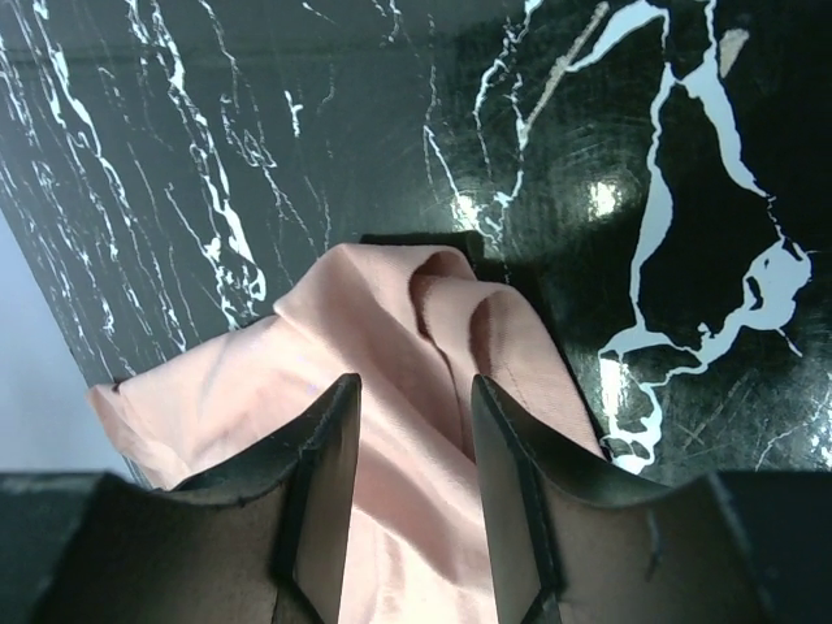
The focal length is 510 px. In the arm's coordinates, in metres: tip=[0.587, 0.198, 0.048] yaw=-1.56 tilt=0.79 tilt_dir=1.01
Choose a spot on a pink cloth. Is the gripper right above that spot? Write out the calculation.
Pink cloth: pixel (403, 317)
Spot straight below the gripper: (454, 357)
Offset right in the image: about -0.019 m
Offset up in the image: about 0.009 m
Image right, in the arm's axes = (cos(yaw), sin(yaw)) = (cos(-1.56), sin(-1.56)) = (0.011, -1.000)
Image up, in the arm's axes = (-sin(yaw), cos(yaw)) = (1.000, 0.011)
Move = offset right * image right + offset up * image up = -0.019 * (0.011, -1.000) + 0.009 * (1.000, 0.011) = (0.009, 0.019) m
Target = tip + move = (0.587, 0.198) + (0.009, 0.019) = (0.596, 0.217) m
Distance to move = sqrt(0.009^2 + 0.019^2) = 0.021 m
Lined up (within 0.02 m)? 0.021 >= 0.02, so no
